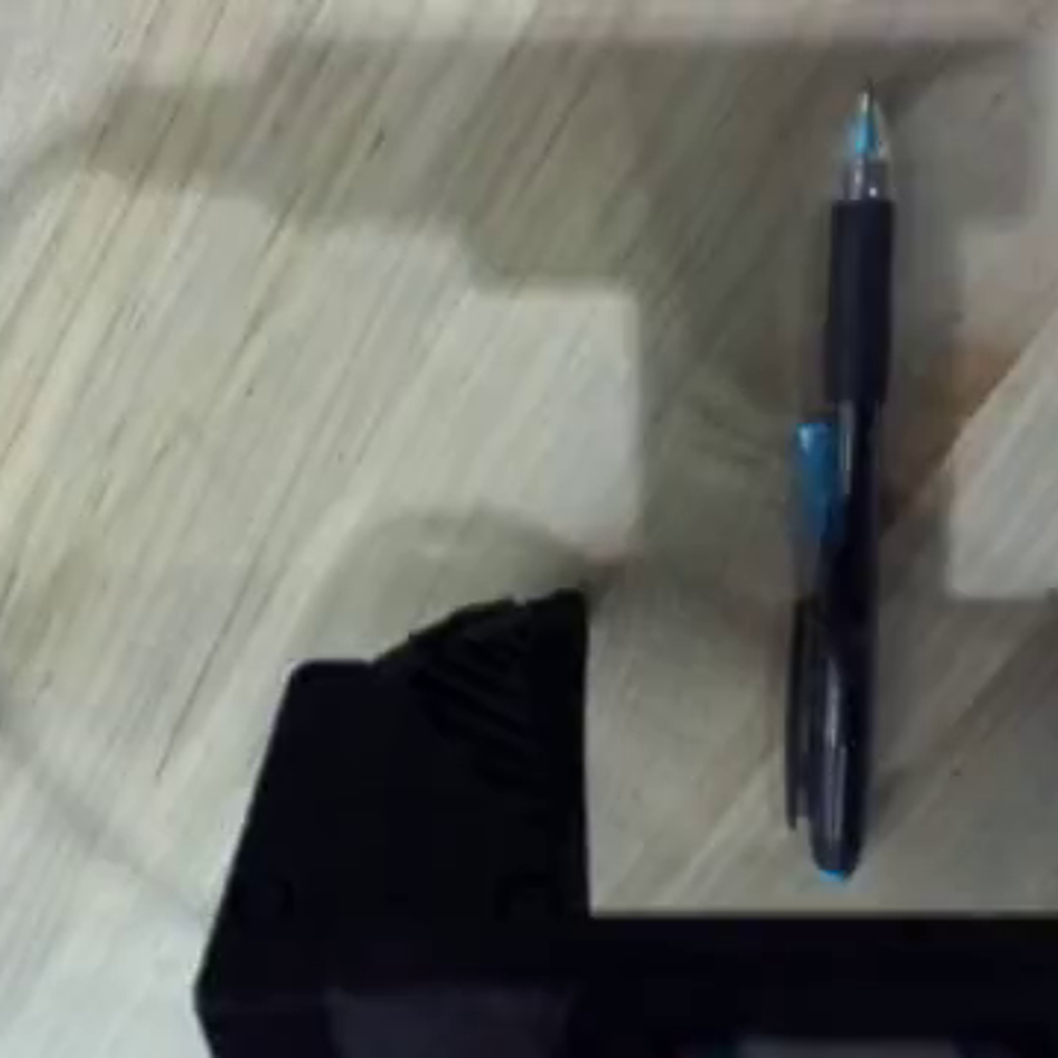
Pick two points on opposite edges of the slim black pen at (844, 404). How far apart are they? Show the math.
Physical size ≈ 14.3 cm
Edge pixels: (822, 867), (860, 101)
Size in pixels = √((860 − 822)² + (867 − 101)²) = 767 px
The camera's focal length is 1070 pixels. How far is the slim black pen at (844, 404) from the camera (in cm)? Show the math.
Depth = focal length × physical size ÷ size in pixels = 1070 × 14.3 ÷ 767 = 19.9 cm
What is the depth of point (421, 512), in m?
0.20
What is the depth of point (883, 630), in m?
0.21
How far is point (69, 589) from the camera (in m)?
0.21
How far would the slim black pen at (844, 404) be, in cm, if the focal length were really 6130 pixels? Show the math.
Depth = focal length × physical size ÷ size in pixels = 6130 × 14.3 ÷ 767 = 114.3 cm
